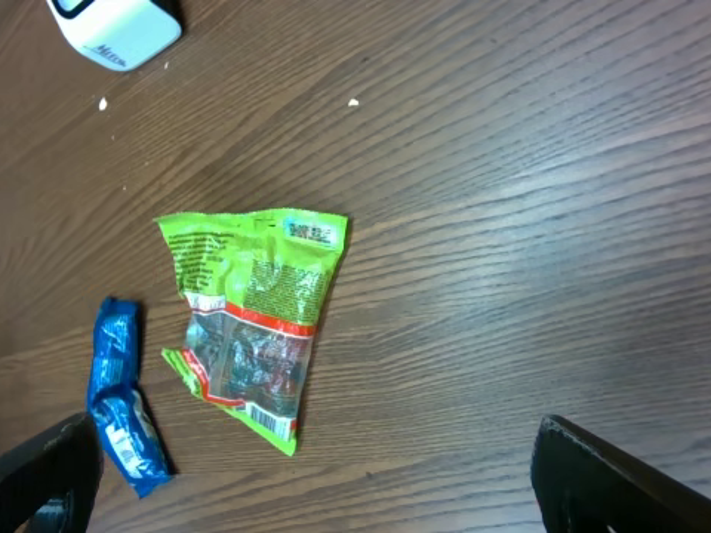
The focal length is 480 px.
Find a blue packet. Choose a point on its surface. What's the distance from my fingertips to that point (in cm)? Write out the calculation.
Where the fingertips would meet: at (312, 440), depth ≈ 9.5 cm
Blue packet: at (129, 437), depth ≈ 43.9 cm
Ahead = object depth − fingertip depth = 43.9 − 9.5 = 34.4 cm
Right of the fingertips ≈ -16.9 cm
Down from the fingertips ≈ 12.4 cm
Straight-line distance = √(ahead² + right² + down²) = √(34.4² + (-16.9)² + 12.4²) = 40.3 cm
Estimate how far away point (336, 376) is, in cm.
36.0
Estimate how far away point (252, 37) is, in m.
0.38
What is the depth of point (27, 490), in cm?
7.2
